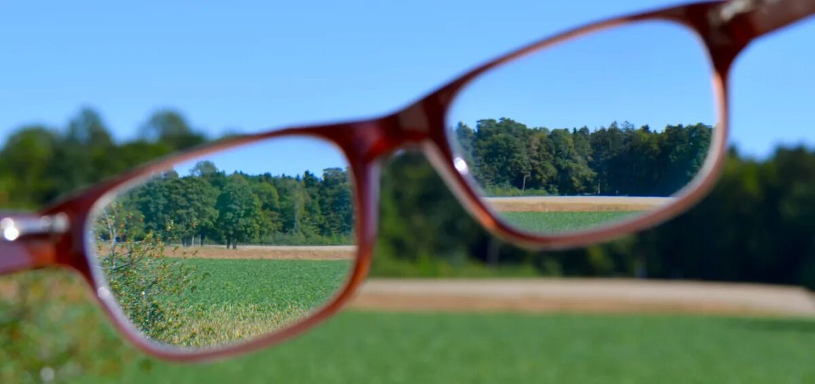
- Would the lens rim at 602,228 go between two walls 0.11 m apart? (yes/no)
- yes
